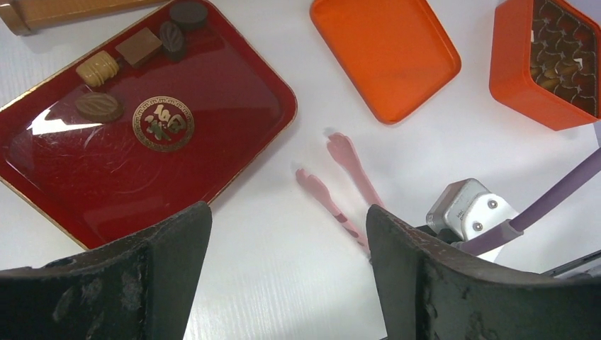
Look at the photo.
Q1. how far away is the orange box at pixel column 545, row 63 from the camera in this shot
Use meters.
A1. About 0.473 m from the camera.

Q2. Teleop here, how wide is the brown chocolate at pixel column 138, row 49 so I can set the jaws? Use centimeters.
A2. Somewhere near 2.5 cm.

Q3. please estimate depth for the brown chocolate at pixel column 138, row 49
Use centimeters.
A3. 28.4 cm, roughly.

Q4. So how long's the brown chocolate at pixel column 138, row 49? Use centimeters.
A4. 3.6 cm, roughly.

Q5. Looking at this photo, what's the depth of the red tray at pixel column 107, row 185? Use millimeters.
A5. Estimated at 271 mm.

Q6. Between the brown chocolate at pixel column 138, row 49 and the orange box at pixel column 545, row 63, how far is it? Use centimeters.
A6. 57.1 cm

